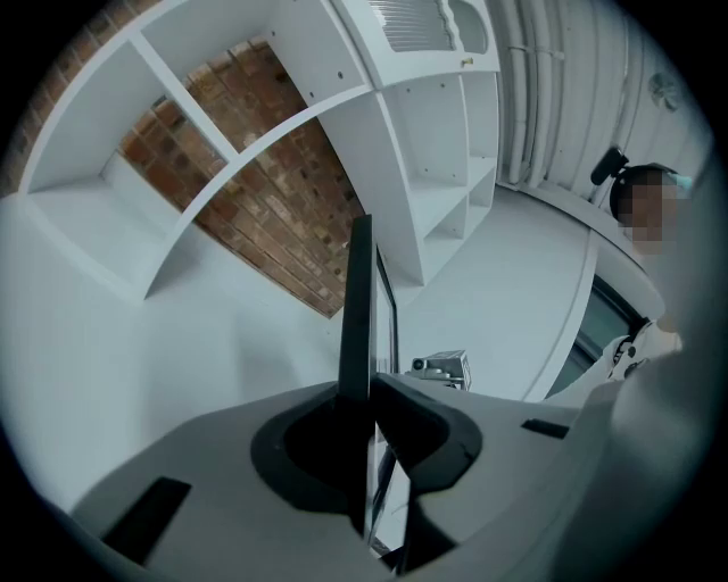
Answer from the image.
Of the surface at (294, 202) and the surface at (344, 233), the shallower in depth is the surface at (294, 202).
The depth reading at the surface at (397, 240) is 0.666 meters.
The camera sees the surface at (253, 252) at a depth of 0.535 meters.
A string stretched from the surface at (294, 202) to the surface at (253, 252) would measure 0.224 meters.
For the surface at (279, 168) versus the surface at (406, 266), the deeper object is the surface at (406, 266).
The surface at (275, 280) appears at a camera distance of 0.664 meters.
